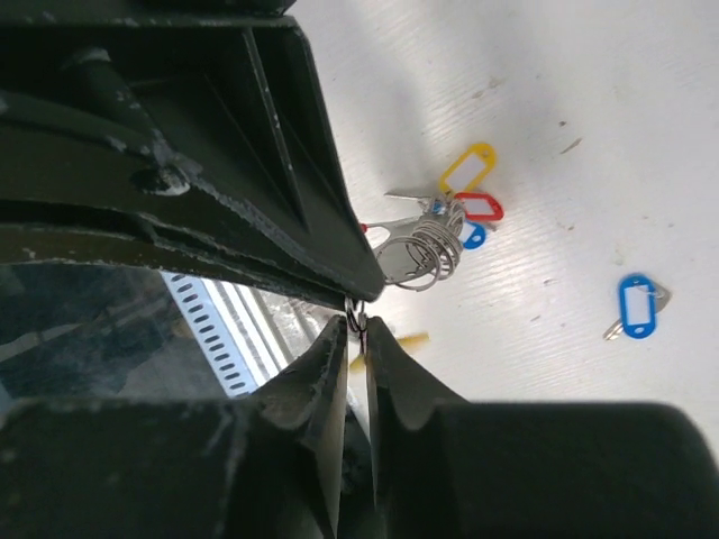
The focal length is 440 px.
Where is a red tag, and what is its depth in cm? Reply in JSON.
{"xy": [483, 207], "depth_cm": 32.0}
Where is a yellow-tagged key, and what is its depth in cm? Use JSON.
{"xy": [463, 176], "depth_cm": 31.9}
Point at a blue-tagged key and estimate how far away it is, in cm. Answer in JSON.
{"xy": [637, 292], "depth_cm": 30.7}
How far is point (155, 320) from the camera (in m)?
0.43
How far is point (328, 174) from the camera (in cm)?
12.8
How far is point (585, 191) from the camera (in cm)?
30.1
